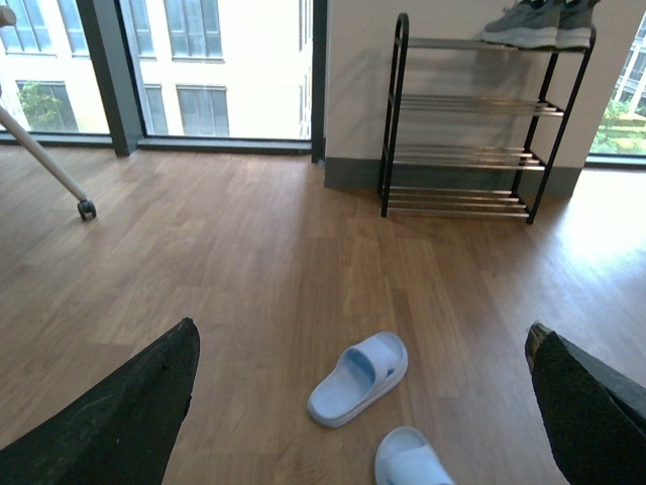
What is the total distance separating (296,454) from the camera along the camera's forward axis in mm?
597

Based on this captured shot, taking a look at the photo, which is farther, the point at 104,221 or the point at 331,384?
the point at 104,221

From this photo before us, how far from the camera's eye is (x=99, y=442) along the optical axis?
6.4 centimetres

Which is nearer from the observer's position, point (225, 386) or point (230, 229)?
point (225, 386)

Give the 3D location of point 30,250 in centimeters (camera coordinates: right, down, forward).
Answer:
(-78.2, 0.5, 107.0)

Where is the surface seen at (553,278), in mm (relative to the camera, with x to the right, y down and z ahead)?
(549, 72, 948)

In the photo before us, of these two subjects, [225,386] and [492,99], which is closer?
[225,386]

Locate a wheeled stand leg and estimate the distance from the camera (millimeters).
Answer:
(52, 166), 1178 millimeters

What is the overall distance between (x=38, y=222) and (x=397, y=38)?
1.17m

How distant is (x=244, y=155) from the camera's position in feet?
5.54

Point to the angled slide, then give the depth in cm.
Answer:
[360, 377], 68.6 cm

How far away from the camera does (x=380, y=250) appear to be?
3.467ft

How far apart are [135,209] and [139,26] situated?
0.94m

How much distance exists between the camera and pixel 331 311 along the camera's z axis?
2.797 feet

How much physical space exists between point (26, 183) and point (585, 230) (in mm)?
1871

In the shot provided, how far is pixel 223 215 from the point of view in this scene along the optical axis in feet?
4.02

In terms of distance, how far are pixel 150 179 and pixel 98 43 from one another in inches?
21.65

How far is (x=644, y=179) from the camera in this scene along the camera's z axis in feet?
4.73

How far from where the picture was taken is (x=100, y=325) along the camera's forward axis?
809 mm
